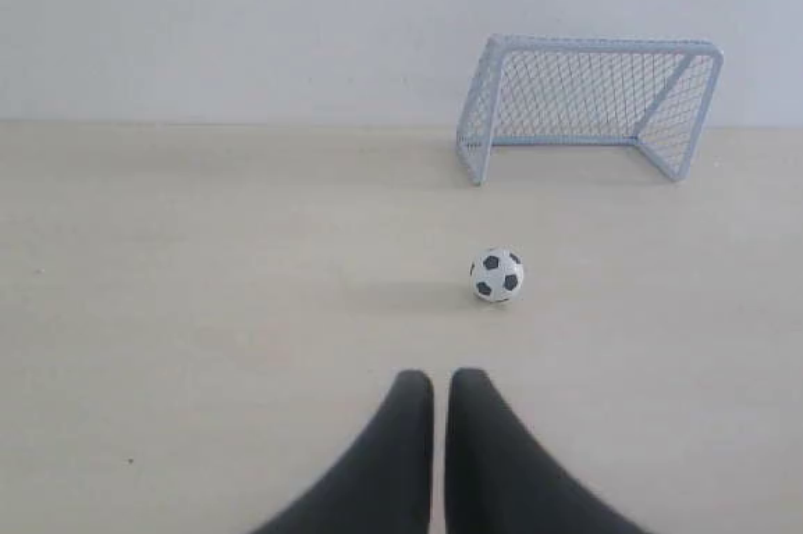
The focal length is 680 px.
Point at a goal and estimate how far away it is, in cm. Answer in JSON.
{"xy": [592, 102], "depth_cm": 68.3}
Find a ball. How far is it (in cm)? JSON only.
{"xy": [497, 276], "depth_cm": 43.2}
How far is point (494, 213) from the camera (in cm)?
55.9
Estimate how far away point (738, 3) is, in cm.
67.6
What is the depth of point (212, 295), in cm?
43.4
